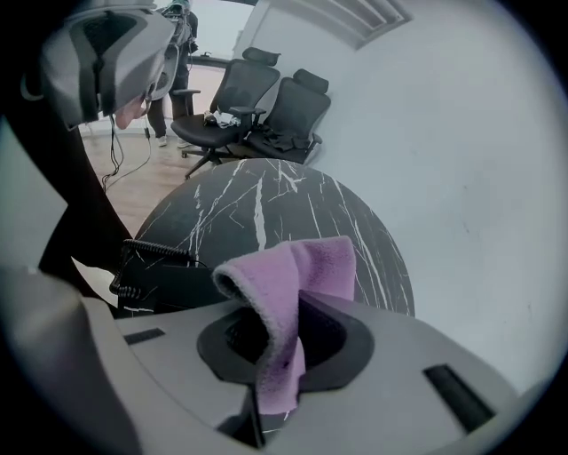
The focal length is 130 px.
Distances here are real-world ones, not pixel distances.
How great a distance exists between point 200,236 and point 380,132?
3.095 feet

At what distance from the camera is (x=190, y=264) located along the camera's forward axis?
6.88 inches

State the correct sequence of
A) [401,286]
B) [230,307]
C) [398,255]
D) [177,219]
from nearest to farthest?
[230,307] → [177,219] → [401,286] → [398,255]

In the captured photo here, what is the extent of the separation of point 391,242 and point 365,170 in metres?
0.439

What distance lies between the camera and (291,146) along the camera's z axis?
105.9 centimetres

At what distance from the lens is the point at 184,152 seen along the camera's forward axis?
1048mm

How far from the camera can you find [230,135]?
0.840 metres

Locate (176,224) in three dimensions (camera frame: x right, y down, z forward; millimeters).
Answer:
(-189, -3, 193)

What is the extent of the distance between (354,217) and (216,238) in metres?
0.408

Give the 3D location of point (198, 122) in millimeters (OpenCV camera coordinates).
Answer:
(-686, -809, 778)

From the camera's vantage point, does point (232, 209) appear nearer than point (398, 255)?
Yes

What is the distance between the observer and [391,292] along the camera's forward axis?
32.0 cm

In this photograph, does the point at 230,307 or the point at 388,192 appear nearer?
the point at 230,307

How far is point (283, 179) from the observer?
0.369m

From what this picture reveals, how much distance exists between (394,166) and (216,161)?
1.339 m

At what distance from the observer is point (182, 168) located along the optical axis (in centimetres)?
103.0

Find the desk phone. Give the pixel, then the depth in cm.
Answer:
[174,286], 12.5 cm

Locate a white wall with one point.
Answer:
[462, 178]

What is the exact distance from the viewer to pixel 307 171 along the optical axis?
0.449 metres

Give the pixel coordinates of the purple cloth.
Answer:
[298, 266]
